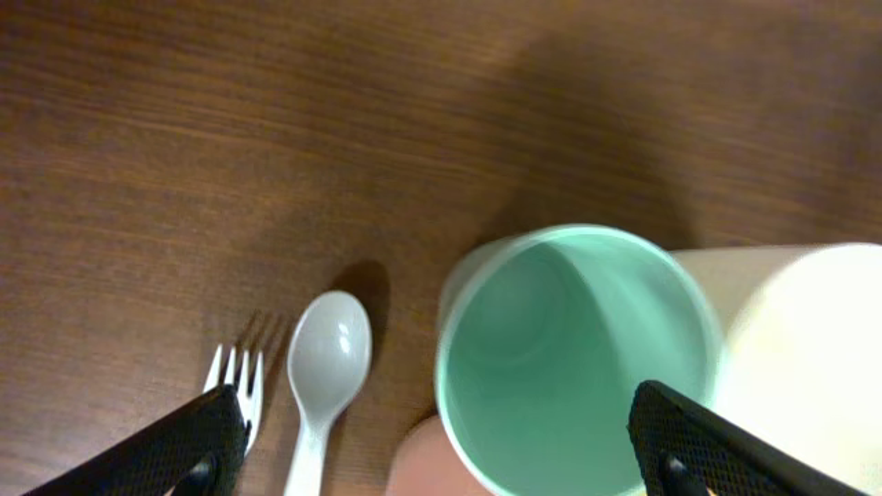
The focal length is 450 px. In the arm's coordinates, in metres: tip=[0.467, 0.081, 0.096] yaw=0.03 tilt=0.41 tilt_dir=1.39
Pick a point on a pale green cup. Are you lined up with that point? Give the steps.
Pale green cup: at (546, 350)
Spot straight below the gripper: (419, 310)
Error right in the image ≈ 0.054 m
Error up in the image ≈ -0.015 m
Image right, in the arm's axes = (cos(yaw), sin(yaw)) = (cos(0.03), sin(0.03)) = (1.000, 0.030)
Image up, in the arm's axes = (-sin(yaw), cos(yaw)) = (-0.030, 1.000)
Move = error right * image right + error up * image up = 0.054 * (1.000, 0.030) + (-0.015) * (-0.030, 1.000) = (0.054, -0.013) m
Goal = tip + move = (0.467, 0.081) + (0.054, -0.013) = (0.521, 0.068) m
Length of the move = sqrt(0.054^2 + (-0.013)^2) = 0.056 m
Lined up (within 0.02 m)? 0.056 >= 0.02, so no
